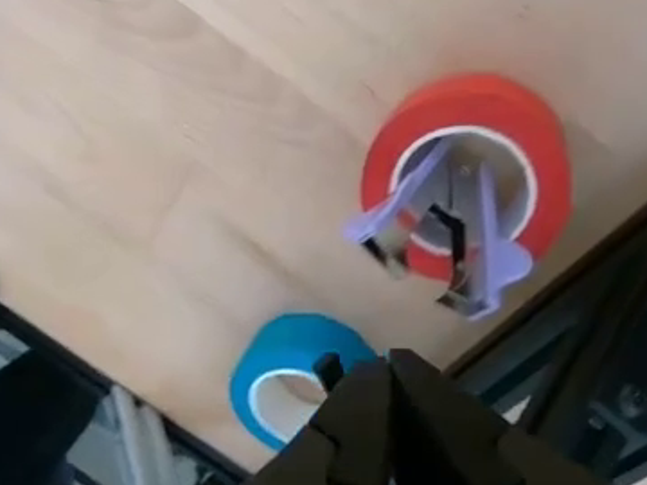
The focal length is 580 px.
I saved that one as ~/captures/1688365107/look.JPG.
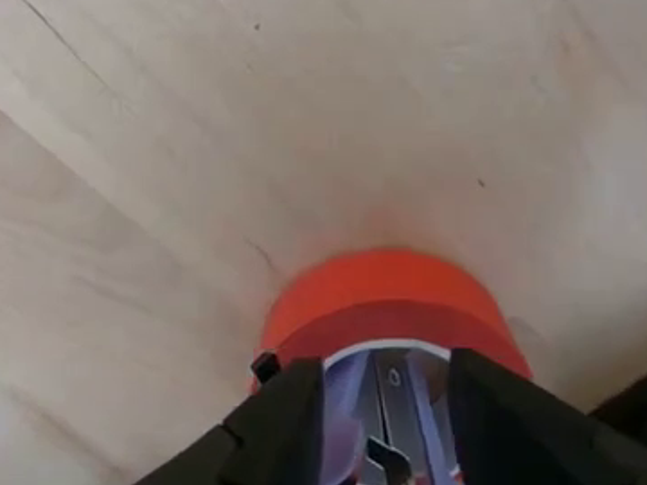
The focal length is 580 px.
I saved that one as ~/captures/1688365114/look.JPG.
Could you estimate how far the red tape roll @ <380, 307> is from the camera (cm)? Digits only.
11.3

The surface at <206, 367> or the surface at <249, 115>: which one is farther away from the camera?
surface at <206, 367>

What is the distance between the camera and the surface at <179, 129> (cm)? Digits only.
12.5

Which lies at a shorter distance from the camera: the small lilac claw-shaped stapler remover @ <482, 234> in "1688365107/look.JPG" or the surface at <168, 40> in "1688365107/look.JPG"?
small lilac claw-shaped stapler remover @ <482, 234> in "1688365107/look.JPG"

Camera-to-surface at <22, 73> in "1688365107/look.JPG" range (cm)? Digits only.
22.9

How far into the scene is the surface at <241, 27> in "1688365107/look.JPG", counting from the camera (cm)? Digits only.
19.4

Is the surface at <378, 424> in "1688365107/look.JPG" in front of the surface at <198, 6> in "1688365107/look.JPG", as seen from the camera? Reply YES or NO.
YES

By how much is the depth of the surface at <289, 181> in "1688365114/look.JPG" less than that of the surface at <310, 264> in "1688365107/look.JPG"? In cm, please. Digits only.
10.3

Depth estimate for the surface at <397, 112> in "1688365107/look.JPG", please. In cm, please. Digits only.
17.1

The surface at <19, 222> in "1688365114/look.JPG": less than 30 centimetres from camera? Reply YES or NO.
YES

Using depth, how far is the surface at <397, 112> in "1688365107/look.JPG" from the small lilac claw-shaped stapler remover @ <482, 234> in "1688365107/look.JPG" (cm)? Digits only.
4.3

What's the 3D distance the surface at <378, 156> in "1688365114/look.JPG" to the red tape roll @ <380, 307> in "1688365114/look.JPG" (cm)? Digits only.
3.3

